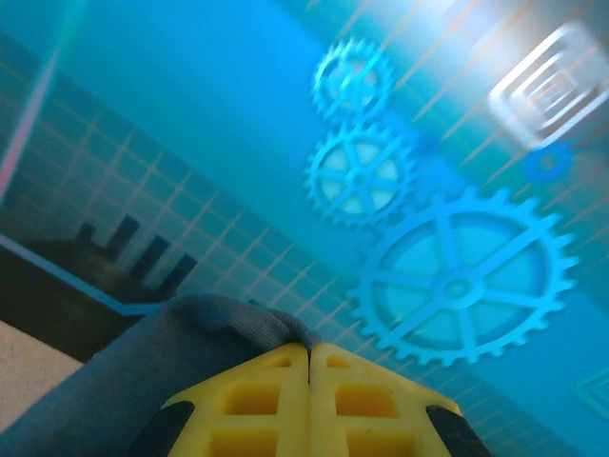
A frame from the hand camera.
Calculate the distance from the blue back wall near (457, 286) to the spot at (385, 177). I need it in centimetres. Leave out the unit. 18.3
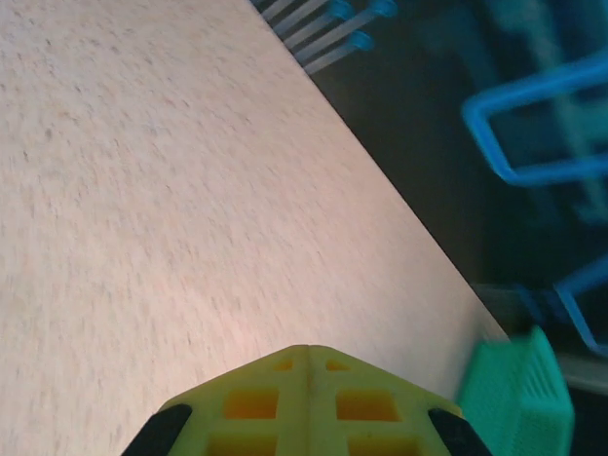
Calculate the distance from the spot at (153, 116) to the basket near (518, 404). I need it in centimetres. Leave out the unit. 61.5
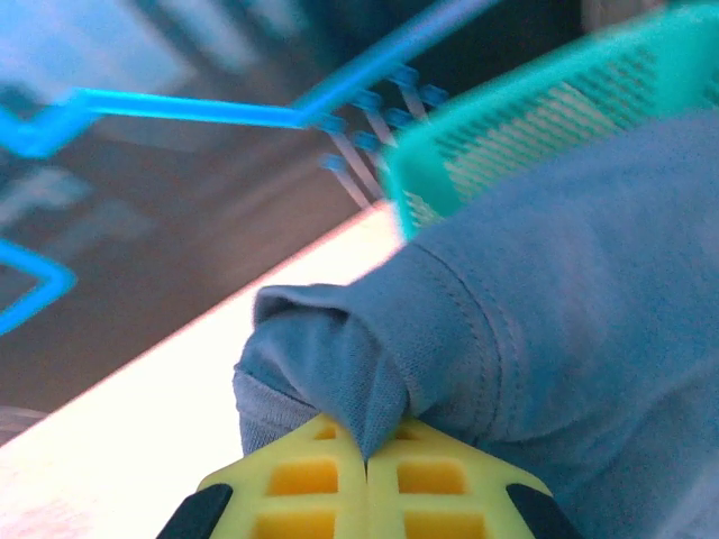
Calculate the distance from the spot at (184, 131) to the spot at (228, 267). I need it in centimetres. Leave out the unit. 17.1
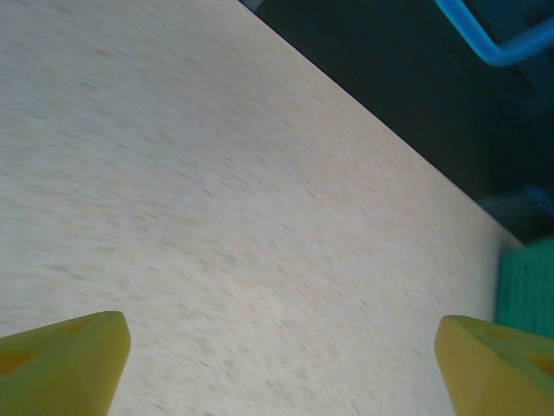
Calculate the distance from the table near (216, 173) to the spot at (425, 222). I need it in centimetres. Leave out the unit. 32.8
